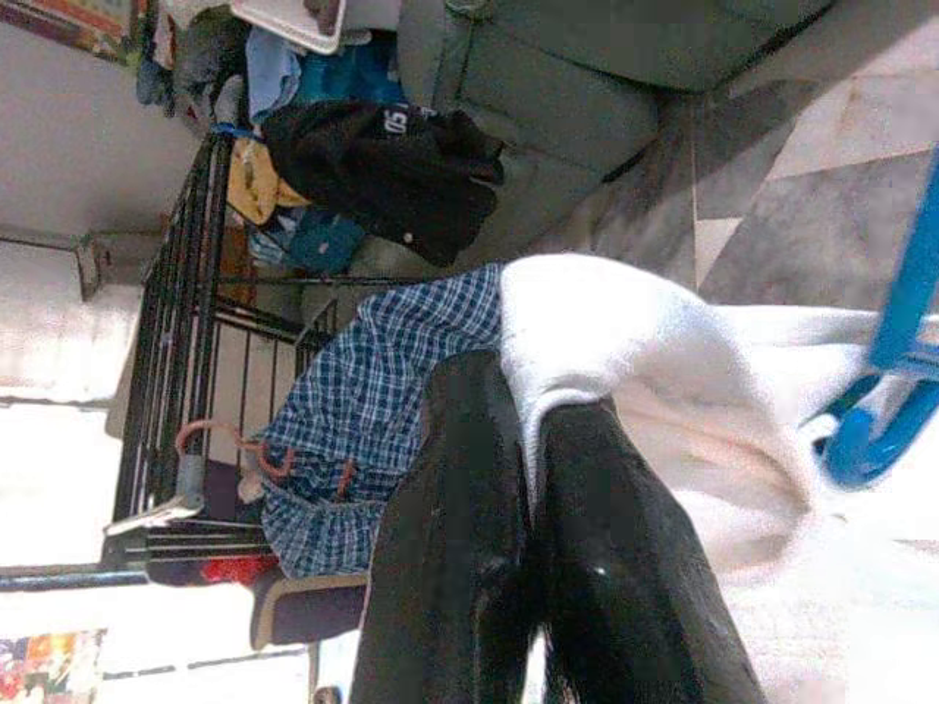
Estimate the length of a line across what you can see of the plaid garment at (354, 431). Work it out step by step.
True size ≈ 38.9 cm
Edges: (280, 560), (443, 280)
Size in the image = √((443 − 280)² + (560 − 280)²) = 324 px
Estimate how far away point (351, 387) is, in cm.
64.3
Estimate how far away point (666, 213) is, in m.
1.14
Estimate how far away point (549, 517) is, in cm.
6.4
